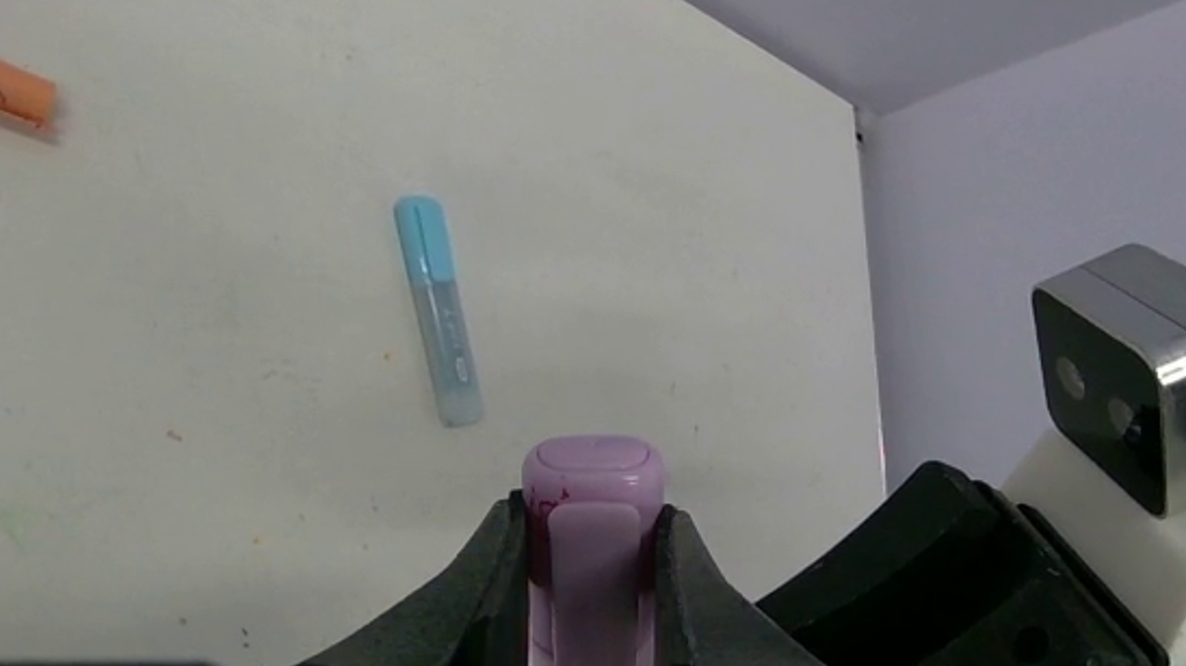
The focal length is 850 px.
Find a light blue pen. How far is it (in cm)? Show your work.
Pixel: (425, 236)
Edge pixels: (416, 197), (461, 424)
Apparent span = √((461 − 416)² + (424 − 197)²) = 231 px
Physical span ≈ 11.7 cm
Depth = focal length × physical span / apparent span = 850 × 11.7 / 231 = 43.1 cm
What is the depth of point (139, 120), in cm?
34.8
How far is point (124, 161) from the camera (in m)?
0.343
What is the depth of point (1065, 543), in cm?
18.5
